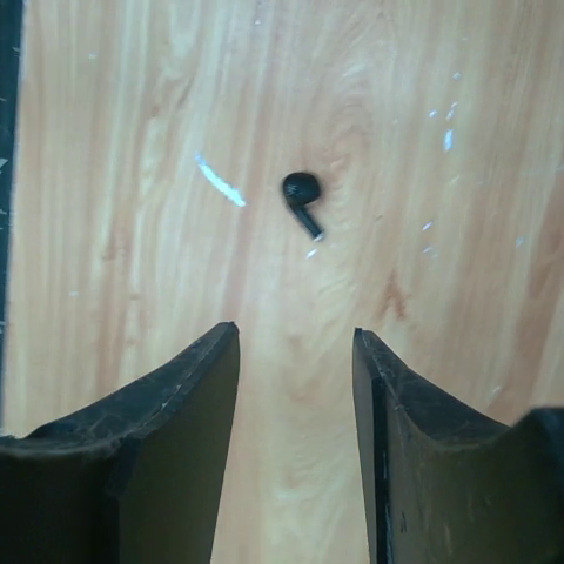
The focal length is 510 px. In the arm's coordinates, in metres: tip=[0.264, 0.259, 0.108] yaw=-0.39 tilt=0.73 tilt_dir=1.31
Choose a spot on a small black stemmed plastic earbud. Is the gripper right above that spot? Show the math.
Small black stemmed plastic earbud: at (302, 190)
Spot straight below the gripper: (326, 287)
Gap right in the image ≈ -0.010 m
Gap up in the image ≈ 0.046 m
Image right, in the arm's axes = (cos(yaw), sin(yaw)) = (cos(-0.39), sin(-0.39)) = (0.925, -0.380)
Image up, in the arm's axes = (-sin(yaw), cos(yaw)) = (0.380, 0.925)
Move = gap right · image right + gap up · image up = -0.010 · (0.925, -0.380) + 0.046 · (0.380, 0.925) = (0.008, 0.046) m
Target = tip + move = (0.264, 0.259) + (0.008, 0.046) = (0.272, 0.305) m
Distance to move = √(0.008² + 0.046²) = 0.047 m
Lined up (within 0.02 m)? 0.047 ≥ 0.02, so no
